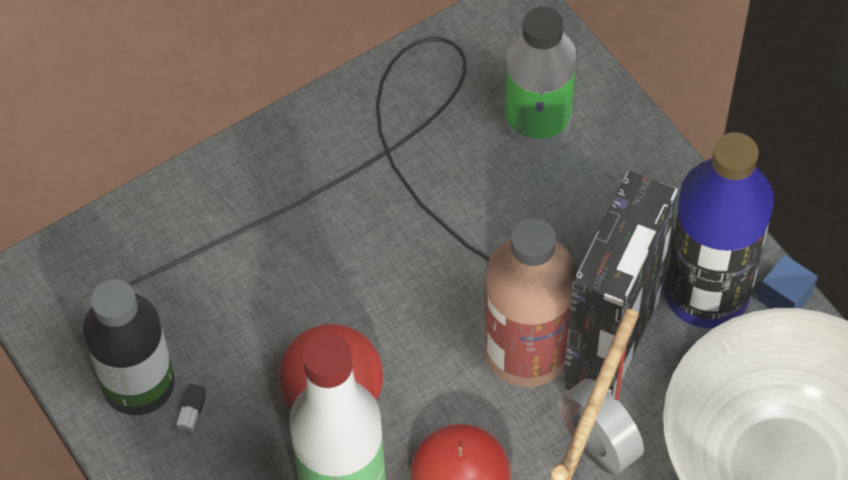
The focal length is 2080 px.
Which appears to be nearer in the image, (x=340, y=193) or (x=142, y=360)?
(x=142, y=360)

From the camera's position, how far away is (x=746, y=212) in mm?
1428

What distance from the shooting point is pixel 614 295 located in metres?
1.386

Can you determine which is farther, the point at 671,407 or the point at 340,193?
the point at 340,193

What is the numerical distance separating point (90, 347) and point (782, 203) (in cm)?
98.4

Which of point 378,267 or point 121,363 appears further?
point 378,267

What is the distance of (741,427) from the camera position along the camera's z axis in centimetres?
150.5

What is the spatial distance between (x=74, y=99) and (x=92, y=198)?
15.7 centimetres

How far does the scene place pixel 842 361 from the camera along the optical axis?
1.493 m

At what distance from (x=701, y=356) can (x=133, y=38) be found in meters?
1.463

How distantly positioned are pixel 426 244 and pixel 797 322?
29.1 centimetres

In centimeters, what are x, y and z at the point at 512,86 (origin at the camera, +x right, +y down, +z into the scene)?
(6.7, -11.7, 158.1)

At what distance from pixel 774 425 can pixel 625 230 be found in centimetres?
20.6

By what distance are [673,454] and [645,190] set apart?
0.596 ft

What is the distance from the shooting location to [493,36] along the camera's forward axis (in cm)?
169.2

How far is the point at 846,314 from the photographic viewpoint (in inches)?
87.17

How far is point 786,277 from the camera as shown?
1.539 m

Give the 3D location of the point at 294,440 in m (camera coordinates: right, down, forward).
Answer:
(-0.085, 0.131, 1.360)

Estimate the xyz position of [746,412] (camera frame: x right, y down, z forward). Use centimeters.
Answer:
(23.4, 12.5, 150.9)

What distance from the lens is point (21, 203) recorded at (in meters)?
2.644

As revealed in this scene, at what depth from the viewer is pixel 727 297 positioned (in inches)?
59.56
